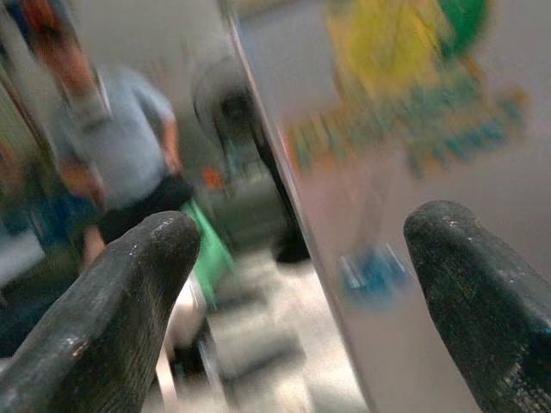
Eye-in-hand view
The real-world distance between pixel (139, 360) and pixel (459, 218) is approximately 7.9 centimeters.
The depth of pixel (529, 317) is 5.7 centimeters.
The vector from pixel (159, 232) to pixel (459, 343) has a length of 7.4 centimeters.
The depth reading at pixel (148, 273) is 7.4 centimeters.
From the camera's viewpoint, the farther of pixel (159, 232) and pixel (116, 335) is pixel (159, 232).
